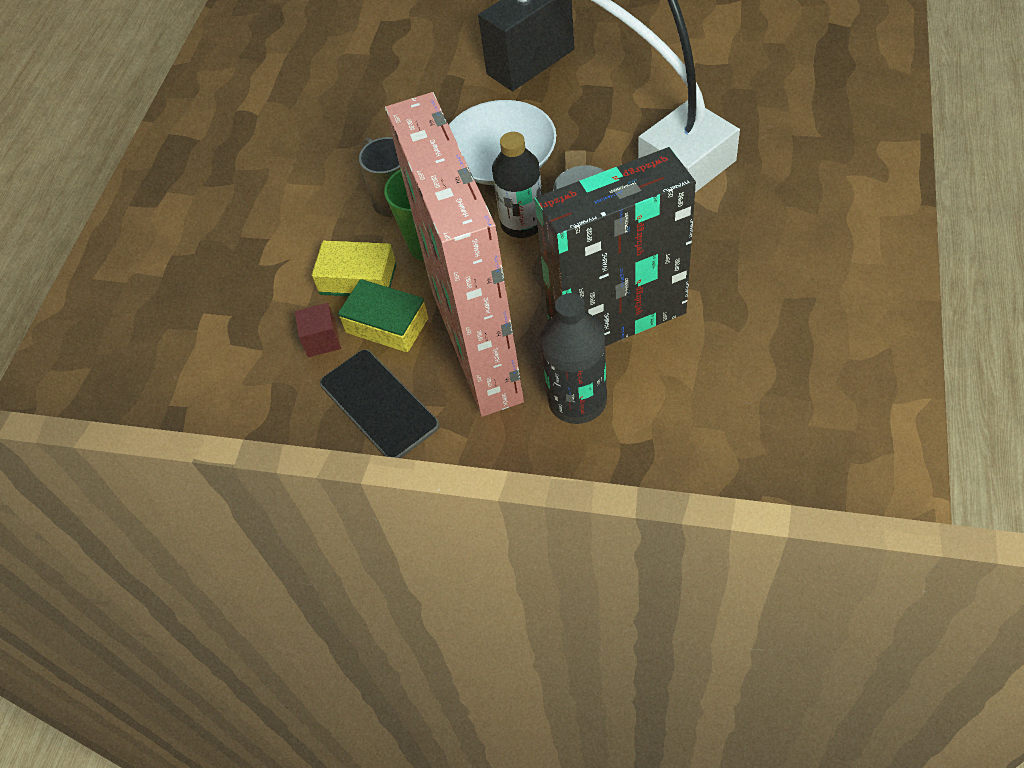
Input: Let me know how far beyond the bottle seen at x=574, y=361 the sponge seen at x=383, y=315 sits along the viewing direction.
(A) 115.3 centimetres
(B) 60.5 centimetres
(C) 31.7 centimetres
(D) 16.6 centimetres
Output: D
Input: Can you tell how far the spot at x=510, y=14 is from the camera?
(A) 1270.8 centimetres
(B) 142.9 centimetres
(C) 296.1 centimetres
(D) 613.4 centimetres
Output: B
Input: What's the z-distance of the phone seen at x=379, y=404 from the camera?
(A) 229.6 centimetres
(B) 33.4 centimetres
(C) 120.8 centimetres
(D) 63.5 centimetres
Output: C
